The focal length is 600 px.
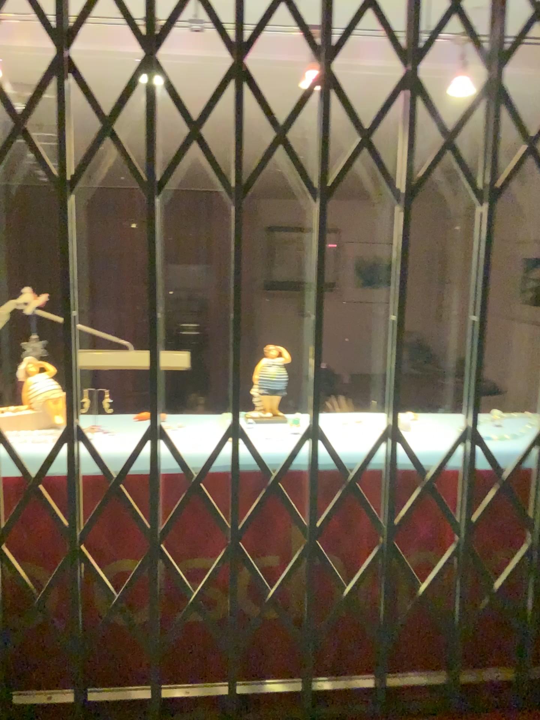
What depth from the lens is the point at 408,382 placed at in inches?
170

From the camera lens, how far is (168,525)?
46.5 inches

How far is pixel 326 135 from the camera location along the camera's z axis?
108 centimetres

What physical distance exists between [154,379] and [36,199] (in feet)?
11.4

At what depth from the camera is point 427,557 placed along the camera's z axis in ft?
4.09

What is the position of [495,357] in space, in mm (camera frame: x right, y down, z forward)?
(1487, 34, 3947)

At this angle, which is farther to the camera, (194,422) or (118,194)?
(118,194)

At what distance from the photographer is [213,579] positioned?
1161mm

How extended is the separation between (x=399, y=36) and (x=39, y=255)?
3383mm

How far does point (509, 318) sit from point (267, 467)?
3.14m

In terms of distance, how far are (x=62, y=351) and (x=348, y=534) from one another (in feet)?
2.16

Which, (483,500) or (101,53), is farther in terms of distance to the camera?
(101,53)

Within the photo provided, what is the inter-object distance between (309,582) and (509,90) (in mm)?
1675

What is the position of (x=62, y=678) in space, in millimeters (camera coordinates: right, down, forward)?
(-416, 654, 1205)

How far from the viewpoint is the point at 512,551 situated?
50.2 inches

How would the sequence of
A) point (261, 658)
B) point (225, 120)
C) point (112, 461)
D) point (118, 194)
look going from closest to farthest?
point (112, 461), point (261, 658), point (225, 120), point (118, 194)

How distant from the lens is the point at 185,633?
123 cm

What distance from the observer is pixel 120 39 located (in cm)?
170

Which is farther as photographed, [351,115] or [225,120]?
[225,120]

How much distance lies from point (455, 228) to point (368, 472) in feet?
12.4

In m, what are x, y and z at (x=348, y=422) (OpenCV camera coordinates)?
(0.18, 0.15, 1.33)

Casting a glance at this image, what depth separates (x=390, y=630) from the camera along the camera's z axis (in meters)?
1.24

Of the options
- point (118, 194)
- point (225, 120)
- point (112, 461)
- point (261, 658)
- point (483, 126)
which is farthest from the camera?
point (118, 194)
